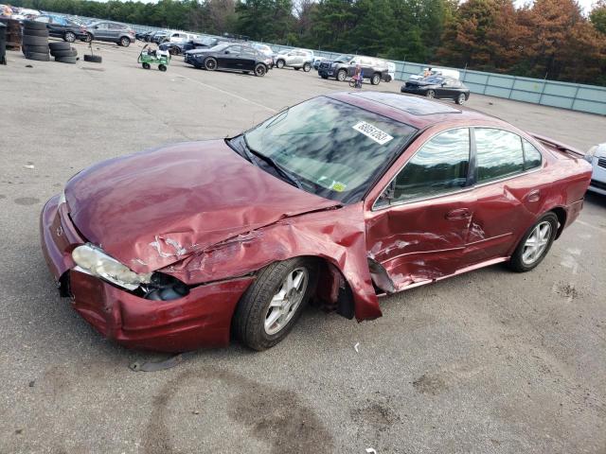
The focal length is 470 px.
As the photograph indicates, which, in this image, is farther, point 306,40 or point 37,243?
point 306,40

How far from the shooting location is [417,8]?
69.6 m

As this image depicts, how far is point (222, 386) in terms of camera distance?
8.68 feet

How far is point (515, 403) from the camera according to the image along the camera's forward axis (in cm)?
294

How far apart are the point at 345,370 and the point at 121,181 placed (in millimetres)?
1902

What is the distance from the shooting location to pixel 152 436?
226cm

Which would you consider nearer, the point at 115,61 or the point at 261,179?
the point at 261,179

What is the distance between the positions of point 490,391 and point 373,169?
64.9 inches

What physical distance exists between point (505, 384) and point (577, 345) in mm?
1013

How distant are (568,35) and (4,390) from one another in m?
60.8

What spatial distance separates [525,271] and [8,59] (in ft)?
56.9

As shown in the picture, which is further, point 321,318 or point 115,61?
point 115,61

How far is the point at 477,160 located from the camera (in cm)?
388

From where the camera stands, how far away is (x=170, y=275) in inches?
98.7

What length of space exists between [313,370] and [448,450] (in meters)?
0.87

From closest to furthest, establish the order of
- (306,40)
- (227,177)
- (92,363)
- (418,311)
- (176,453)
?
(176,453) < (92,363) < (227,177) < (418,311) < (306,40)

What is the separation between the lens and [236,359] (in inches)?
113

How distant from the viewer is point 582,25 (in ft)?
163

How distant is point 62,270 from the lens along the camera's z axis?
8.70 feet

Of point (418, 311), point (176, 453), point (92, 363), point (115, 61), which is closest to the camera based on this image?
point (176, 453)

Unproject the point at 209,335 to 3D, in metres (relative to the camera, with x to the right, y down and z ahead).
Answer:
(-0.53, 0.61, 2.66)

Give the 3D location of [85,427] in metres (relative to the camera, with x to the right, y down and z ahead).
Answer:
(-1.04, 0.96, 2.24)

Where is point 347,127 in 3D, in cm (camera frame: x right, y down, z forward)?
(35, -78, 369)
